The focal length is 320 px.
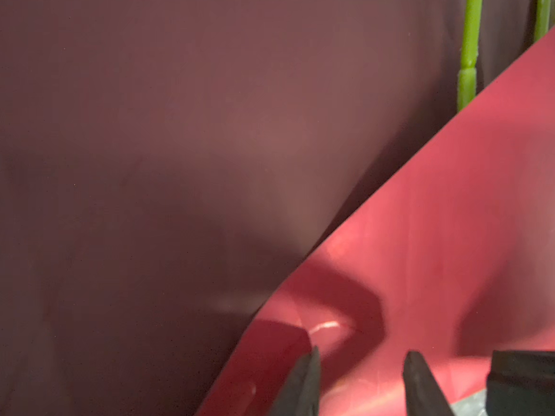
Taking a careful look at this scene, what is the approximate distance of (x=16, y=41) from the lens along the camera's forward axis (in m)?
0.076

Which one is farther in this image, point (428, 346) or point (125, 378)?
point (428, 346)

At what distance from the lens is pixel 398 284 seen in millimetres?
105

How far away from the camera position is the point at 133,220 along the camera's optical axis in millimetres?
85

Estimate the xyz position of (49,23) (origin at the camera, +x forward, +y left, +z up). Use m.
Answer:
(0.077, 0.045, 0.036)

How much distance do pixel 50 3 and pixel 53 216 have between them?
41 mm

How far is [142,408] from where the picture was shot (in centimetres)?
9.0

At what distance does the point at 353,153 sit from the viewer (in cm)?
9.9

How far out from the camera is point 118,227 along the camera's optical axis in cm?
8.5

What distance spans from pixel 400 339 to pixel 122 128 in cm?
10.1

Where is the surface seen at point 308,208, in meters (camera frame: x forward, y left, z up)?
(0.097, -0.010, 0.000)

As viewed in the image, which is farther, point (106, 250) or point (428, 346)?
point (428, 346)

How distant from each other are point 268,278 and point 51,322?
0.155ft

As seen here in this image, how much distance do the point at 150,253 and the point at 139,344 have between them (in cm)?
2.1

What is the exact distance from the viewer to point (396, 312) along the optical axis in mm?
106

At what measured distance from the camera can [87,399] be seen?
0.087m

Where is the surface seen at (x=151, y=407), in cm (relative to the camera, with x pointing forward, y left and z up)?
(9.1, 2.9, -4.6)

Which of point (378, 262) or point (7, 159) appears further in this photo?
point (378, 262)

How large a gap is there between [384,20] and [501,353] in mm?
103

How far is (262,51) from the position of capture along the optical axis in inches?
3.43

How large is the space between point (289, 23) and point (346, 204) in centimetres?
5.2
